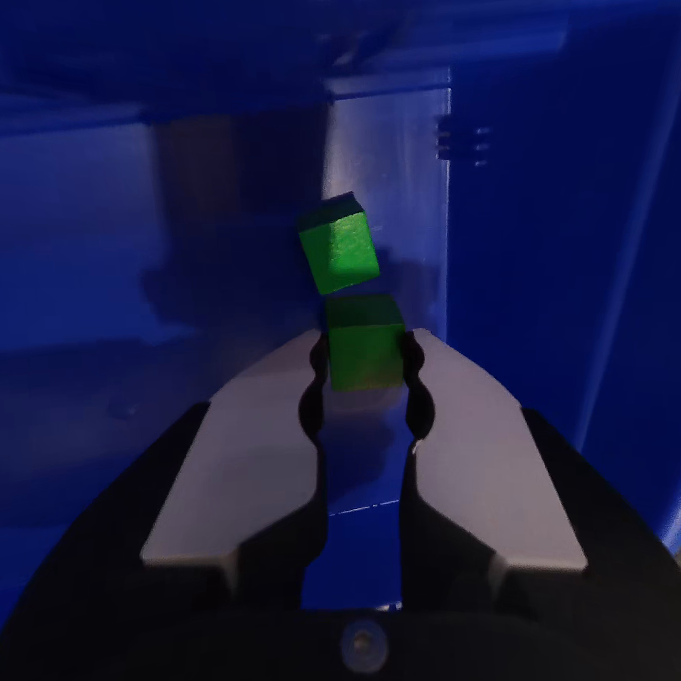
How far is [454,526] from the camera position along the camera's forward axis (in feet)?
0.210

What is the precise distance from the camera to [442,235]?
144mm

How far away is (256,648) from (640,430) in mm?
80

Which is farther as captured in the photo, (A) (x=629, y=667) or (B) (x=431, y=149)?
(B) (x=431, y=149)

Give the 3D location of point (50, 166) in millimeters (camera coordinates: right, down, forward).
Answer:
(-79, -47, 120)

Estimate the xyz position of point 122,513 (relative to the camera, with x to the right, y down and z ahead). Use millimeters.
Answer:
(-36, 30, 69)

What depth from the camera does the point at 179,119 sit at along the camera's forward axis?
0.118 m

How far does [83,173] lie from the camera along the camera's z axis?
122 mm

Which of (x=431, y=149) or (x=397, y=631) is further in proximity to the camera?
(x=431, y=149)

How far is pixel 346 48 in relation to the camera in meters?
0.077

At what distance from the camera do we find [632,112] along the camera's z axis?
0.218 feet

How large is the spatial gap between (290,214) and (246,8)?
79mm

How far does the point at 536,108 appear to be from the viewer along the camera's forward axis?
0.289 ft

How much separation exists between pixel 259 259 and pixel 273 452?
78mm

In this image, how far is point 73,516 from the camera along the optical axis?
184mm

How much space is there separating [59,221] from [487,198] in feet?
0.409

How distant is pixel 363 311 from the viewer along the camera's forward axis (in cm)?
14.0

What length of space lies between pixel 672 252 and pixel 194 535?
9.1cm

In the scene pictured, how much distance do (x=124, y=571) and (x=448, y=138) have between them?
135 millimetres

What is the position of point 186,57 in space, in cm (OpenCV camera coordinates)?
(-2.7, -5.0, 7.8)
